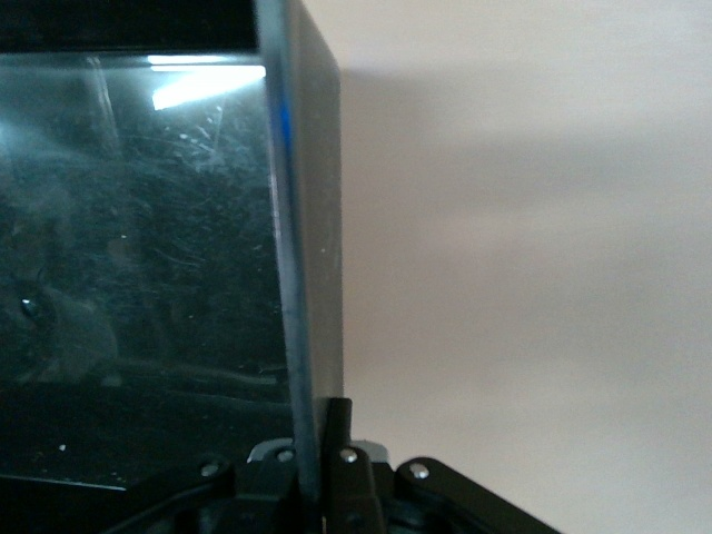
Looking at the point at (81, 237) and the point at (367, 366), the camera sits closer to the point at (81, 237).
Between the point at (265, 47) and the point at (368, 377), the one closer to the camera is the point at (265, 47).
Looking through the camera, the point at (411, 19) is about 19.0 centimeters away.
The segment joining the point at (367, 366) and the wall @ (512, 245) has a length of 10.4 centimeters.
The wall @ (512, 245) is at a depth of 22.2 centimeters.
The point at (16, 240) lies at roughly 21.5 centimeters from the camera.
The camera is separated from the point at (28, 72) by 18.5 centimeters.
